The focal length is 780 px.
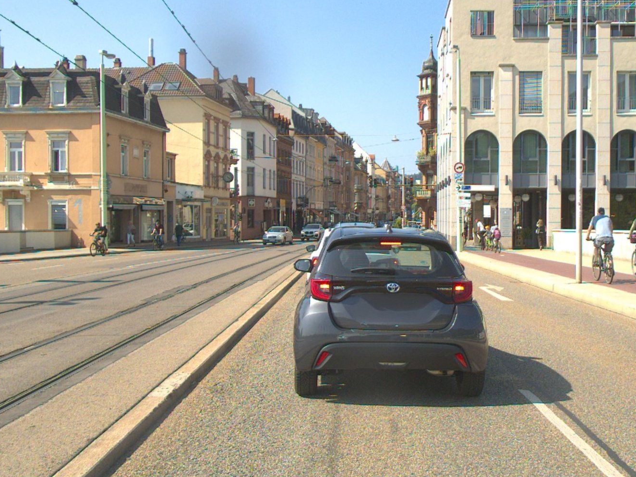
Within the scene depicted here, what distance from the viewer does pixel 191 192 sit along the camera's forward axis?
214 feet

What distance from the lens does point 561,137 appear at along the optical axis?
44626mm

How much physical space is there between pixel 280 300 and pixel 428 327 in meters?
9.34

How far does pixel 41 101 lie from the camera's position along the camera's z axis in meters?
49.2

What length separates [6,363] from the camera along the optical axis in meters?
8.60

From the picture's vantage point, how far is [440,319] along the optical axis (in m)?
6.65

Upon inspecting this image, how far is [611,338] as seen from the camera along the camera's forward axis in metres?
10.8

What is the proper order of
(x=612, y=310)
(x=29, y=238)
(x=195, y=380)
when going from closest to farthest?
(x=195, y=380)
(x=612, y=310)
(x=29, y=238)

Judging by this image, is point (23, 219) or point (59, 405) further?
point (23, 219)

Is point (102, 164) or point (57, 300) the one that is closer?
point (57, 300)

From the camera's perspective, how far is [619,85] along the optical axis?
44.9 metres

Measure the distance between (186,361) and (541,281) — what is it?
14.0 metres

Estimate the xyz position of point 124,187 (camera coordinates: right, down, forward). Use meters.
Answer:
(-12.74, -3.19, 52.07)

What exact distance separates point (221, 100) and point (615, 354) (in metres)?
65.6

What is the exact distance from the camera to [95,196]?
160ft

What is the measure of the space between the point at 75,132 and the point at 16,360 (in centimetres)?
4246

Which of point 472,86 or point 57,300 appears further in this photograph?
point 472,86

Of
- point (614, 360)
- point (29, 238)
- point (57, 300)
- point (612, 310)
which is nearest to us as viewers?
point (614, 360)

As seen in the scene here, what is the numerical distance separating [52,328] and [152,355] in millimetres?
3278

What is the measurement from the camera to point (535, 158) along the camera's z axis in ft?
148

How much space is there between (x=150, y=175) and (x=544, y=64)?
2850cm

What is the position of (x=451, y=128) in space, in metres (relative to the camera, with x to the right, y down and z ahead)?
(7.88, -6.21, 45.25)

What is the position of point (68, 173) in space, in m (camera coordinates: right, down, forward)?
(-15.32, -3.81, 48.91)
